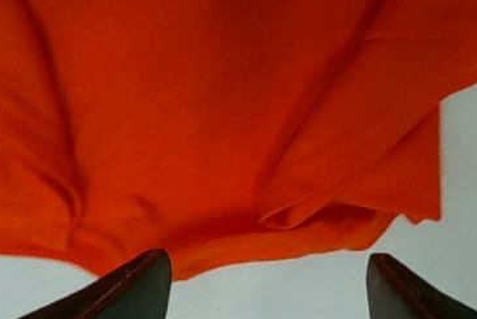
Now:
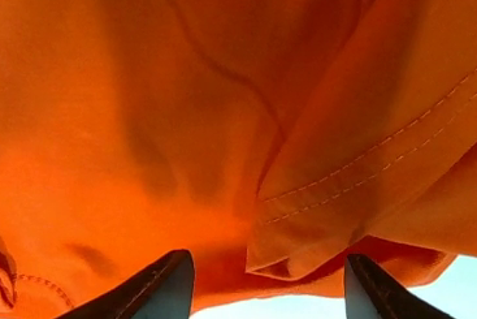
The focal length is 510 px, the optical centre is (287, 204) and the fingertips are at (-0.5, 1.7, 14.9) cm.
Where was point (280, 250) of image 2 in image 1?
[287, 199]
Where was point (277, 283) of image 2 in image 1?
[276, 230]
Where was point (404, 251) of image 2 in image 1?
[354, 213]
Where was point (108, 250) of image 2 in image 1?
[161, 202]
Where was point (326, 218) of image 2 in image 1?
[319, 176]
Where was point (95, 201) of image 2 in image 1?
[166, 160]
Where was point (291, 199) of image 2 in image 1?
[300, 164]
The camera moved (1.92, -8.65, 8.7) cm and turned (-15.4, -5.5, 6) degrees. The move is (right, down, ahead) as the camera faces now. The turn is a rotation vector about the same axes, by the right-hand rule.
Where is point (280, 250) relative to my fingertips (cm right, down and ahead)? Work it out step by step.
In image 1: (287, 199)
Lens distortion: small
Without the rotation = (287, 199) rotated by (15.4, 5.5, -6) degrees = (329, 55)
Shift in y = 55 - 250 = -195 px
Pixels from centre = 55 - 204 = -149 px
Depth = (focal length * move down - pixels from centre * move ahead) / shift = (510 * (-8.65) - (-149) * 8.7) / (-195) = (-4411.5 - (-1296.3)) / (-195) = -3115.2 / (-195) = 16.0 cm
Right of the camera = (x - centre x) * depth / focal length = (280 - 287) * 16.0 / 510 = -0.2 cm
Down from the camera = (y - centre y) * depth / focal length = (250 - 204) * 16.0 / 510 = 1.4 cm
Offset = (right, down, depth) - fingertips = (-0.2, 1.4, 16.0) - (-0.5, 1.7, 14.9) = (0.3, -0.3, 1.1) cm
Between the fingers? maybe
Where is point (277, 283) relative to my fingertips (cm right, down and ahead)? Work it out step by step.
In image 1: (276, 230)
Lens distortion: small
Without the rotation = (276, 230) rotated by (15.4, 5.5, -6) degrees = (321, 90)
Shift in y = 90 - 283 = -193 px
Pixels from centre = 90 - 204 = -114 px
Depth = (focal length * move down - pixels from centre * move ahead) / shift = (510 * (-8.65) - (-114) * 8.7) / (-193) = (-4411.5 - (-991.8)) / (-193) = -3419.7 / (-193) = 17.7 cm
Right of the camera = (x - centre x) * depth / focal length = (277 - 287) * 17.7 / 510 = -0.3 cm
Down from the camera = (y - centre y) * depth / focal length = (283 - 204) * 17.7 / 510 = 2.7 cm
Offset = (right, down, depth) - fingertips = (-0.3, 2.7, 17.7) - (-0.5, 1.7, 14.9) = (0.2, 1.0, 2.8) cm
Between the fingers? no
